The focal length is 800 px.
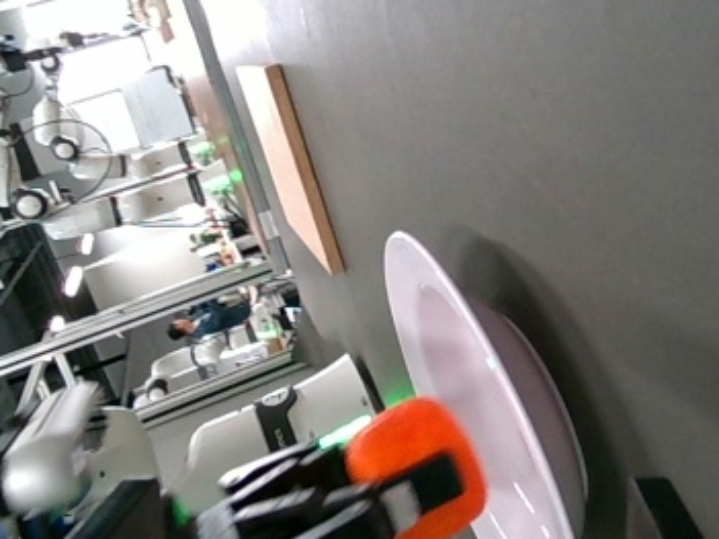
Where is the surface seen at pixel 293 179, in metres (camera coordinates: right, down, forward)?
(-0.074, -0.105, 0.925)

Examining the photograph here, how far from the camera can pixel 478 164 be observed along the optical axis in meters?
0.356

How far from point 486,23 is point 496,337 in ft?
0.434

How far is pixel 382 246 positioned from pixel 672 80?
0.454 meters

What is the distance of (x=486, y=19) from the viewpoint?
0.288 meters

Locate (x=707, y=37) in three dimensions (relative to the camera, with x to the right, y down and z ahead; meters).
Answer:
(0.080, -0.053, 0.173)

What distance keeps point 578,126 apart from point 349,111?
346 mm

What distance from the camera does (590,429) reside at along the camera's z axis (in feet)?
1.097

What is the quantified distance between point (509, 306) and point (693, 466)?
14.2 centimetres

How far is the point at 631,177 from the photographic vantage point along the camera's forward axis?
8.99 inches

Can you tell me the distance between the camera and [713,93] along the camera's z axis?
0.178 metres

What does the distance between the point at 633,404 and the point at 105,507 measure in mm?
200

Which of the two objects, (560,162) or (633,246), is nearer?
(633,246)

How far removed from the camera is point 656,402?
0.265 m

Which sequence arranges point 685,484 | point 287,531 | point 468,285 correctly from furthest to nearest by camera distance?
point 468,285
point 287,531
point 685,484

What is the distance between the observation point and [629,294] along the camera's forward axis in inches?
10.09

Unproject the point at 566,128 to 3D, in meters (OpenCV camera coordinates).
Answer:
(0.069, -0.047, 0.258)

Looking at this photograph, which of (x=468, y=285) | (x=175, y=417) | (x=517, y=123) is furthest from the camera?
(x=175, y=417)

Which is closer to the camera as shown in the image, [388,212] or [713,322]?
[713,322]

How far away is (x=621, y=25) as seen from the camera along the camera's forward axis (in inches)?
8.05

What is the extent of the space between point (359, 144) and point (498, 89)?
28.6cm

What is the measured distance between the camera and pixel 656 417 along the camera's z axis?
0.269m

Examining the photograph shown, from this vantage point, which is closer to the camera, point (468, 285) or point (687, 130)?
point (687, 130)
